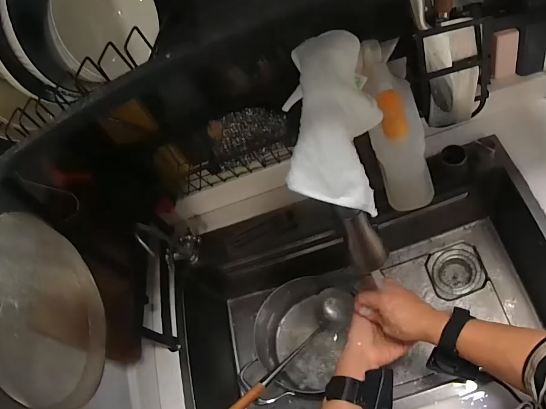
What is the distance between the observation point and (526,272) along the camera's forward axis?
62.9 cm

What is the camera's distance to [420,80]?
52.3cm

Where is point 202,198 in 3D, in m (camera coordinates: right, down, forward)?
(-0.166, -0.012, 0.864)

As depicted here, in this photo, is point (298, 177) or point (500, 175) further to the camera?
point (500, 175)

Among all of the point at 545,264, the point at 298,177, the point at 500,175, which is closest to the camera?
the point at 298,177

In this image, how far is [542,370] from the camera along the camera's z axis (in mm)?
269

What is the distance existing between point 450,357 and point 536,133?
0.529 metres

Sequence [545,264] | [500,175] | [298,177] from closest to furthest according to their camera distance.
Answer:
[298,177]
[545,264]
[500,175]

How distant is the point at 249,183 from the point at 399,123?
446 millimetres

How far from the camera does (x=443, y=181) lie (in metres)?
0.625

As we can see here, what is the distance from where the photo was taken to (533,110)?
645 millimetres

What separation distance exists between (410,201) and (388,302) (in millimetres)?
210

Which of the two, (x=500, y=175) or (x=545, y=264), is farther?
(x=500, y=175)

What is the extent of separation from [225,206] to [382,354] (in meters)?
0.499

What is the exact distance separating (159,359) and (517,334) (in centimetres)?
64.2

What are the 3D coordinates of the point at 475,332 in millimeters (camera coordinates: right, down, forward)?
(220, 154, 364)

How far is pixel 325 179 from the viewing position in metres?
0.336

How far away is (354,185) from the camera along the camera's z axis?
333 mm

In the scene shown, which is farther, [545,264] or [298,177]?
[545,264]

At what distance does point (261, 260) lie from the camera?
79.7cm

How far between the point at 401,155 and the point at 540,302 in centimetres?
43.9

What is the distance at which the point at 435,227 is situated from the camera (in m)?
0.981

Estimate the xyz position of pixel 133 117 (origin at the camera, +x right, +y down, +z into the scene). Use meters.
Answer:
(-0.249, -0.140, 0.608)
